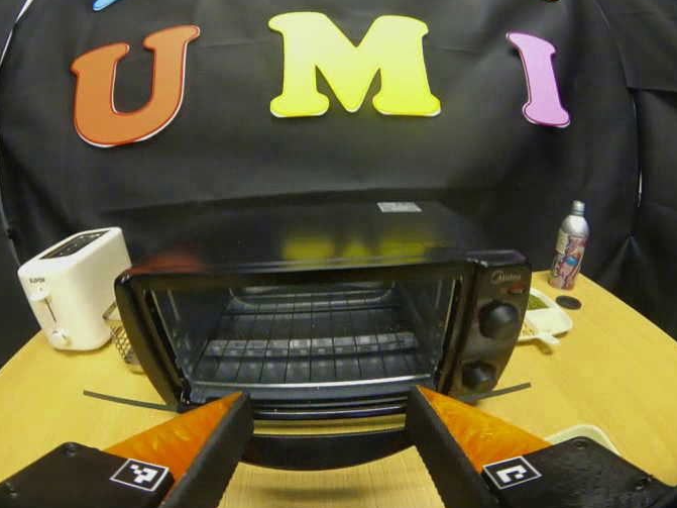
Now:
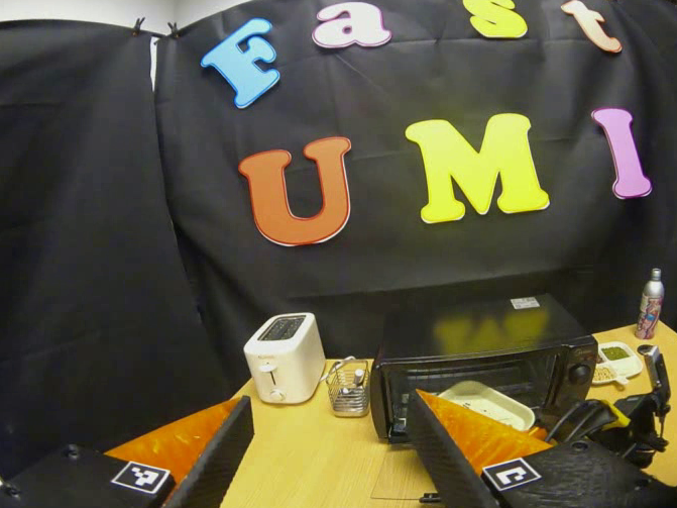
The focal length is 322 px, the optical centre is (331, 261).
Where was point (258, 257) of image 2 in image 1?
[73, 163]
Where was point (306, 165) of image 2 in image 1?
[142, 55]
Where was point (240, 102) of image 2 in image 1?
[98, 5]
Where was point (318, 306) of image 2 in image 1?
[134, 221]
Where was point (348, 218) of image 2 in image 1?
[178, 110]
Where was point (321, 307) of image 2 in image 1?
[137, 222]
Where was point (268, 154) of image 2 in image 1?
[106, 48]
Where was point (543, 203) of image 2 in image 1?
[432, 109]
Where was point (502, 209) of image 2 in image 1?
[378, 109]
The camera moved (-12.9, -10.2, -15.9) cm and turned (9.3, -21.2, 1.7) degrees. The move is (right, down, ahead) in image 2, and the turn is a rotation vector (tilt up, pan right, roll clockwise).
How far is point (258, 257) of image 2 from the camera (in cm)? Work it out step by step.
Same point in image 1: (73, 163)
Lens distortion: too large to triangulate
Depth by eye ≈ 81.7 cm
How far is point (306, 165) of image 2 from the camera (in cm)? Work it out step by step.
Same point in image 1: (142, 55)
Lens distortion: too large to triangulate
Depth by eye ≈ 77.5 cm
